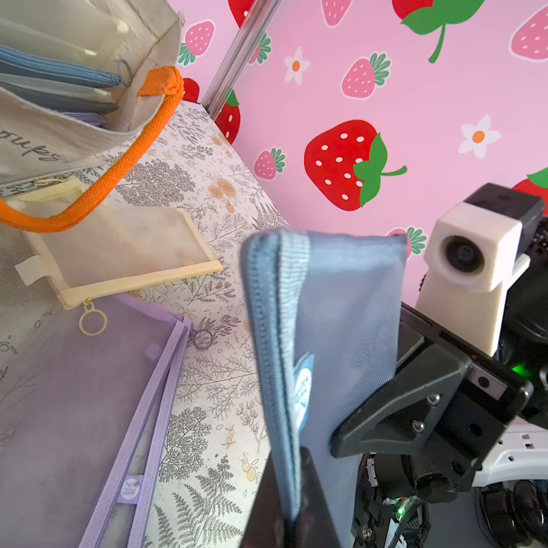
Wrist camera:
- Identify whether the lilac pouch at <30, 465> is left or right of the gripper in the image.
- Left.
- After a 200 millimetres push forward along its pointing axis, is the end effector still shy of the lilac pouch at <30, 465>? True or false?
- False.
